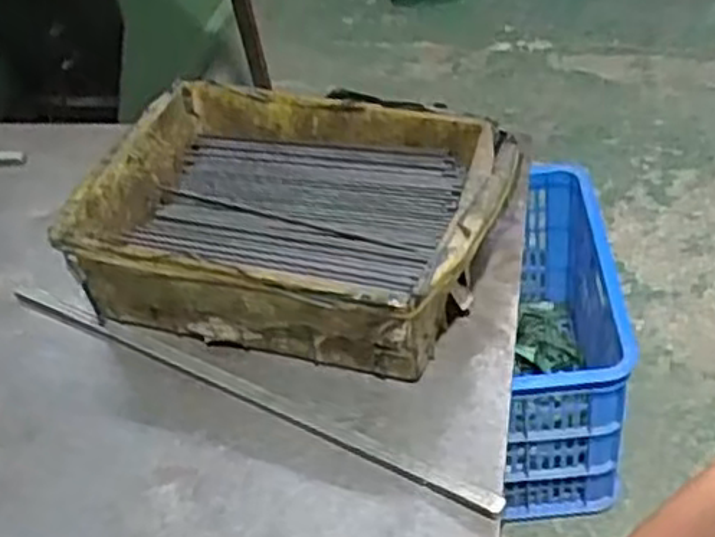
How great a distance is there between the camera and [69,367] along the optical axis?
1.933ft

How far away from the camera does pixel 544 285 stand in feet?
4.774

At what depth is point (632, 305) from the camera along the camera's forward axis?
147.4cm

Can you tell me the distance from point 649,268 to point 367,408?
3.695 ft

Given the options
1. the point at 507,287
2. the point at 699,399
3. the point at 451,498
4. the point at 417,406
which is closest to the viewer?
the point at 451,498

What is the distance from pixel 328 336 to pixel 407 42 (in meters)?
1.887

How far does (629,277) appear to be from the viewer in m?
1.530

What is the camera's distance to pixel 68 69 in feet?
6.983

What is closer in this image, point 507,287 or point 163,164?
point 507,287

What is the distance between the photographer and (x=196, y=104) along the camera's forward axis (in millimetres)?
689

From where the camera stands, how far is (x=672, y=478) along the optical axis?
1.237 metres

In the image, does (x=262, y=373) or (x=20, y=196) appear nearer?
(x=262, y=373)

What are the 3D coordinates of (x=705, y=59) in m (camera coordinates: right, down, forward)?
(0.779, -0.468, 1.962)

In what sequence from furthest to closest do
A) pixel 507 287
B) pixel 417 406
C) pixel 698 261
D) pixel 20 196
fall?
pixel 698 261 > pixel 20 196 > pixel 507 287 > pixel 417 406

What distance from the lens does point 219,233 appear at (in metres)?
0.601

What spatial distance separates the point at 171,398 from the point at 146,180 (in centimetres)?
16.4

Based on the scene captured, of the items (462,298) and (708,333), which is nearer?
(462,298)

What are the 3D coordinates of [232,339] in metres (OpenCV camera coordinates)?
(-0.077, 0.044, 0.578)

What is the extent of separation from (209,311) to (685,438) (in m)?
0.937

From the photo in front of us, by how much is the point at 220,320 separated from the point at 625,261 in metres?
1.133

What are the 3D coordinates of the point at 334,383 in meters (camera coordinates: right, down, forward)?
(-0.013, 0.069, 0.554)

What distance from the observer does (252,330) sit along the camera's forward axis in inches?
22.24

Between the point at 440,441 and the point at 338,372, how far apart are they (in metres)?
0.080
